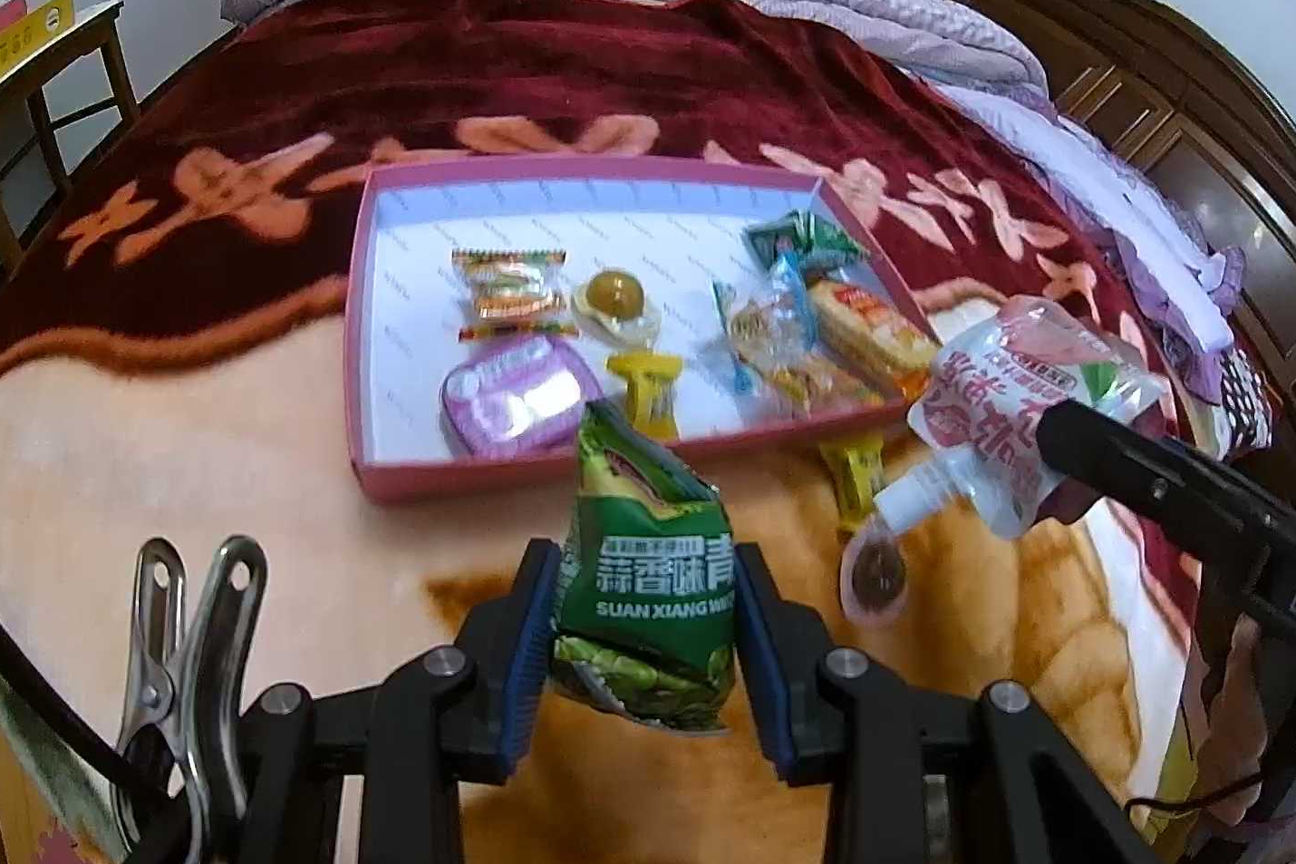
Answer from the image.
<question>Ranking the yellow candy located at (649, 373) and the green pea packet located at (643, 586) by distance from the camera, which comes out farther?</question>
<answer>The farther one is the yellow candy.</answer>
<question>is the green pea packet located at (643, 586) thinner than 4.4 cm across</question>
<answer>Yes.</answer>
